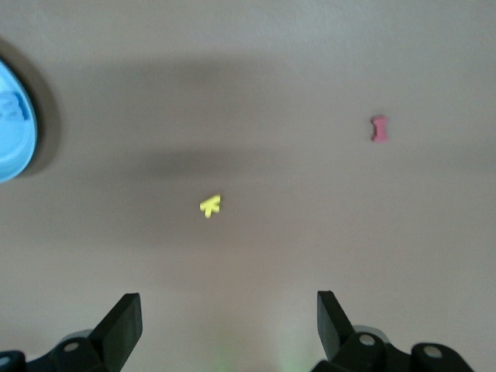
Sideways, where's the blue plate near (18, 119) compared to the fingertips? No need to be exact. -> Left by 29 cm
Depth estimate for the blue plate near (18, 119), please. No need to be exact. -> 39 cm
How far is the blue plate near (18, 119) displaced vertically from the end effector's aim, in the end effector frame? No need to be exact. -> Up by 12 cm
